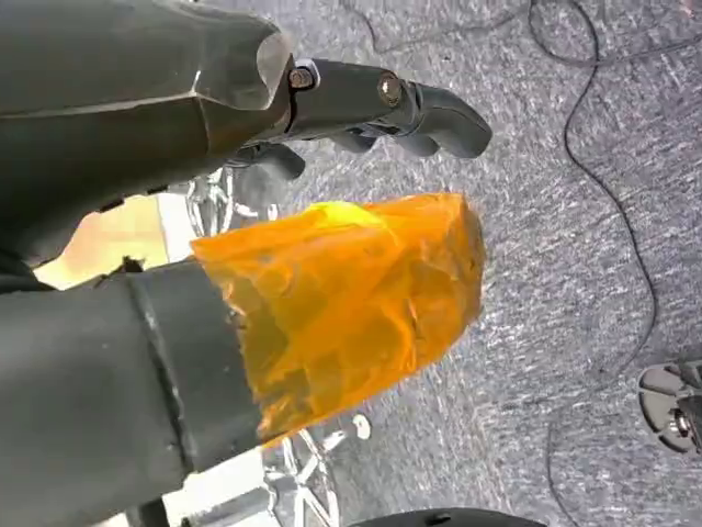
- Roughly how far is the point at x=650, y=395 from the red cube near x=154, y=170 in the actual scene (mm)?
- I can't tell, because I don't see any red cube.
- Does the gap between the lens and the grey floor near x=657, y=164 exceed 800 millimetres?
- no
